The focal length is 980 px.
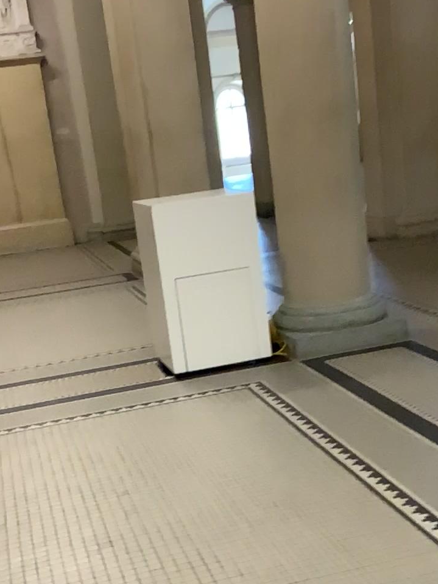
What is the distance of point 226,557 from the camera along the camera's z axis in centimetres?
313

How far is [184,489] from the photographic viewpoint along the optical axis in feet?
12.5

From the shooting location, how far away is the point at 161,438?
4517 millimetres

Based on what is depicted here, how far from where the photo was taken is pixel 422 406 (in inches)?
175

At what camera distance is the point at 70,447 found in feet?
15.0
